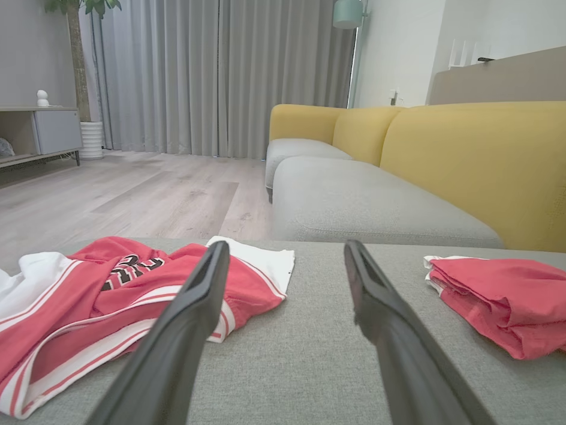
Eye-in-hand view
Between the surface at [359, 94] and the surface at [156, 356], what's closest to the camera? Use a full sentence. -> Comparing the surface at [359, 94] with the surface at [156, 356], the nearer to the camera is the surface at [156, 356].
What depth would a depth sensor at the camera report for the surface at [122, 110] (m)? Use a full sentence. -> The depth of the surface at [122, 110] is 3.52 m.
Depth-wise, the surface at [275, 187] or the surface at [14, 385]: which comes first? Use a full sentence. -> Of the two, the surface at [275, 187] and the surface at [14, 385], the one nearest the camera is the surface at [14, 385].
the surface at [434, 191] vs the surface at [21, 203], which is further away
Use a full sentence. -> In terms of distance to the camera, between the surface at [434, 191] and the surface at [21, 203] the larger belongs to the surface at [21, 203].
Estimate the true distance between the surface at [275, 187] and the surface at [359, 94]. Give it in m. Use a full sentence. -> Between the surface at [275, 187] and the surface at [359, 94], the distance is 2.30 m.
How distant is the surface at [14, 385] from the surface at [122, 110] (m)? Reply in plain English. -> Straight-line distance, the surface at [122, 110] to the surface at [14, 385]: 3.98 m.
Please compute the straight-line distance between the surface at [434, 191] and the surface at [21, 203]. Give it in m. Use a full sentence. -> The distance from the surface at [434, 191] to the surface at [21, 203] is 2.14 m.
